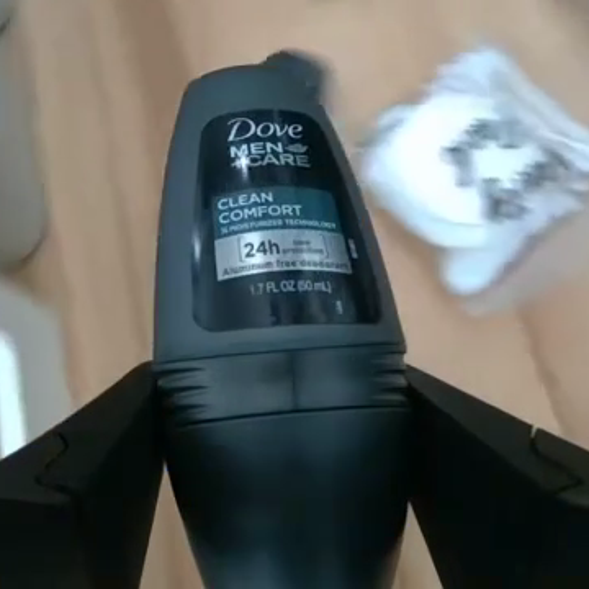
Tell me if the white packet located at (x=498, y=179) is wider than 4 cm. True or false?
true
The white packet located at (x=498, y=179) and the dark oval deodorant located at (x=280, y=344): distance, in cm? Round it. Reply in plain English.
Just about 17 cm.
Tell me the distance from the camera to the dark oval deodorant. (Unit: cm) Round it. Reply in plain English.
It's roughly 8 cm from the lens.
